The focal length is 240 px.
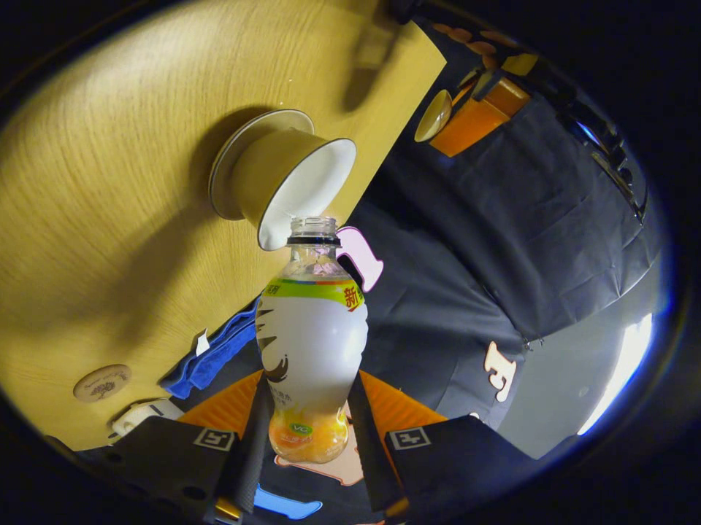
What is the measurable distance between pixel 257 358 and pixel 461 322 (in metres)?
0.895

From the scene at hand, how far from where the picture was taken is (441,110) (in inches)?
5.18

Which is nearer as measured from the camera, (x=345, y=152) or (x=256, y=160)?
(x=256, y=160)

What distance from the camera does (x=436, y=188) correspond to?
758 millimetres

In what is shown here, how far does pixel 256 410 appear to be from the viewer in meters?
0.087

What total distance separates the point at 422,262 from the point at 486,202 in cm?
39.9

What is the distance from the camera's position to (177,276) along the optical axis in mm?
176

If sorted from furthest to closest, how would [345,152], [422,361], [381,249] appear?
[381,249] → [422,361] → [345,152]

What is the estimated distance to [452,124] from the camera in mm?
143

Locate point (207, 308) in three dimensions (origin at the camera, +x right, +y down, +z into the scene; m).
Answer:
(-0.219, 0.082, 0.302)

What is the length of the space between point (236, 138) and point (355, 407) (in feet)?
0.595

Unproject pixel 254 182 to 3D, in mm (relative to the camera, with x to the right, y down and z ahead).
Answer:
(-51, -51, 113)

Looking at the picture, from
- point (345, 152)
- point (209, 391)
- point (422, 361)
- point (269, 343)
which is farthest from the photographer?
point (422, 361)

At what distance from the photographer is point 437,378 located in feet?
2.458

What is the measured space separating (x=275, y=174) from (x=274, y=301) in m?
0.074

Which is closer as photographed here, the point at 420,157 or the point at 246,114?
the point at 246,114

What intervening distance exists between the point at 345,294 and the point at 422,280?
92.0 centimetres

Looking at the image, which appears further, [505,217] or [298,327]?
[505,217]

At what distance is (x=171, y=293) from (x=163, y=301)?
0.014m

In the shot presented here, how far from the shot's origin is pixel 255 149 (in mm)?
112

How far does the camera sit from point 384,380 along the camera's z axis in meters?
0.680

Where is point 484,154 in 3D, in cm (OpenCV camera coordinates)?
(45.5, -39.4, 58.6)

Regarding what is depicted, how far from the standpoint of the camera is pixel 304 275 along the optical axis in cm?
11.3
